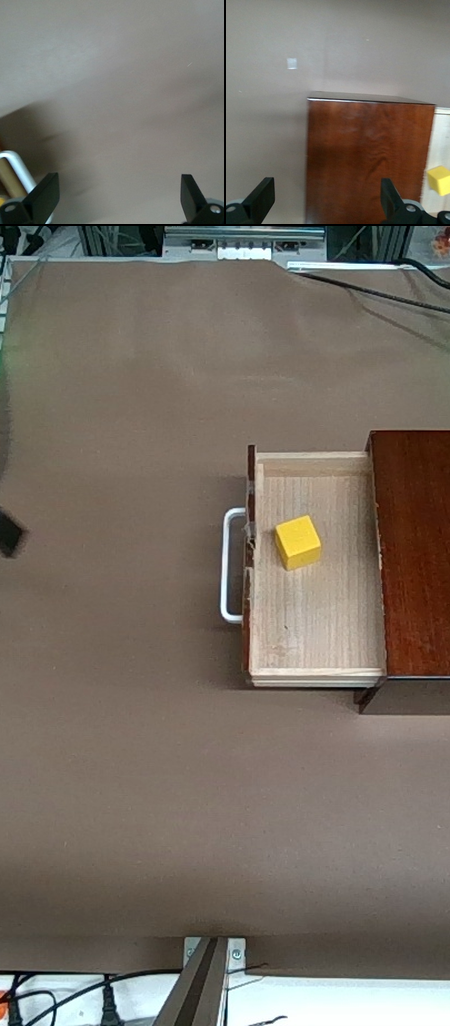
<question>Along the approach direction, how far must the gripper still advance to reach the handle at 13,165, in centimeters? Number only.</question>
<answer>20.7</answer>
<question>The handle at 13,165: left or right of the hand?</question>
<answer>left</answer>
